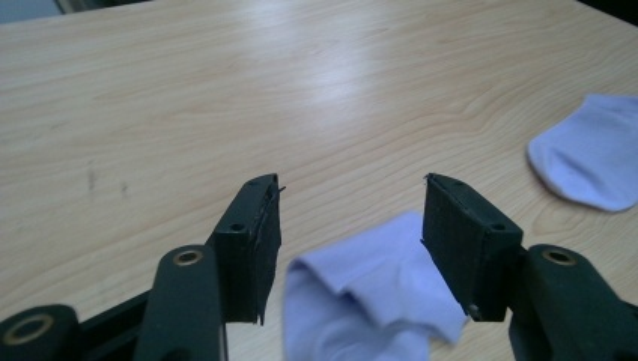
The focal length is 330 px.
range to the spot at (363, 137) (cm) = 27.6
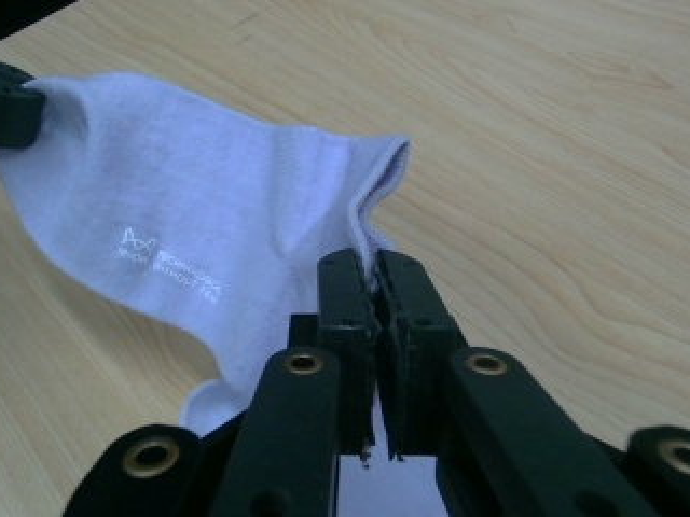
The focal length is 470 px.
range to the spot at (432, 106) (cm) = 27.9
